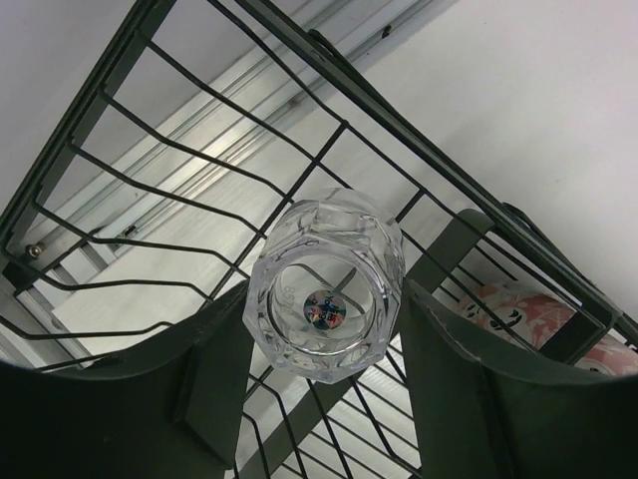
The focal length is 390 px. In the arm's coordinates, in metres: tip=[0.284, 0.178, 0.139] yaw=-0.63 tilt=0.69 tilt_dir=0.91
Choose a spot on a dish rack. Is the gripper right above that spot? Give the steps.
Dish rack: at (105, 273)
Where the gripper would land: (326, 290)
Offset right in the image: about -0.162 m
Offset up in the image: about -0.030 m, after correcting for the viewing angle (in raw pixels, the point is above the landing spot)
Image right, in the arm's axes = (cos(yaw), sin(yaw)) = (cos(-0.63), sin(-0.63)) = (0.808, -0.589)
Image up, in the arm's axes = (-sin(yaw), cos(yaw)) = (0.589, 0.808)
Move = offset right * image right + offset up * image up = -0.162 * (0.808, -0.589) + (-0.030) * (0.589, 0.808) = (-0.149, 0.071) m
Target = tip + move = (0.284, 0.178) + (-0.149, 0.071) = (0.135, 0.249) m
Length of the move = sqrt((-0.149)^2 + 0.071^2) = 0.165 m
Lined up (within 0.02 m)? 0.165 >= 0.02, so no
